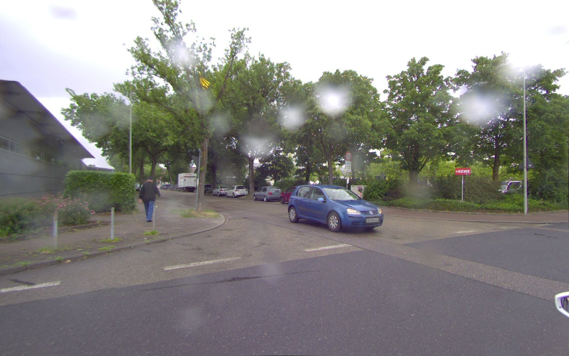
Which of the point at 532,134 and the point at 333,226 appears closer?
the point at 333,226

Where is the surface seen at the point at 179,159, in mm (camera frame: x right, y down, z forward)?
(-27693, -5031, 75128)

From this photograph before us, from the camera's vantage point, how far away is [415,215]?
15.0m

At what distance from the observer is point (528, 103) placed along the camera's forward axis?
18137 millimetres

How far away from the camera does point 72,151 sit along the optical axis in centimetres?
3411

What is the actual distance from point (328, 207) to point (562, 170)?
67.5ft

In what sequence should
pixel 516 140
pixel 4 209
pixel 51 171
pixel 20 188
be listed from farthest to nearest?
pixel 51 171, pixel 516 140, pixel 20 188, pixel 4 209

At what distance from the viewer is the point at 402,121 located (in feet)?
72.5

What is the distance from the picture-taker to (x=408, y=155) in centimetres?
1988

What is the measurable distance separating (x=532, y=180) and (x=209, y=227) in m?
23.2

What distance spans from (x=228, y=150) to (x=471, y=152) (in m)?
32.0

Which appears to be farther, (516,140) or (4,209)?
(516,140)

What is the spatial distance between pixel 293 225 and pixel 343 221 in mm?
1977

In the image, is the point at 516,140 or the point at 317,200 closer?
the point at 317,200

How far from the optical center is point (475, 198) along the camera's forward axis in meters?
17.4

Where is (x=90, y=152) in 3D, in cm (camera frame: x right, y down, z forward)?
(-2579, -348, 3843)

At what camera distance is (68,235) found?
7649 mm

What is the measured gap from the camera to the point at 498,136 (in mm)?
19352

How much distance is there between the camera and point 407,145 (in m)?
21.5

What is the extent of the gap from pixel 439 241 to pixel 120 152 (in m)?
34.7

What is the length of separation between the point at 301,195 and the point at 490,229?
261 inches

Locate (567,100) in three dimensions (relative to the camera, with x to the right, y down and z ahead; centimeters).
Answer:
(1638, -446, 1700)

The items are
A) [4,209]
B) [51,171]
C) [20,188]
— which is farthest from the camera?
[51,171]
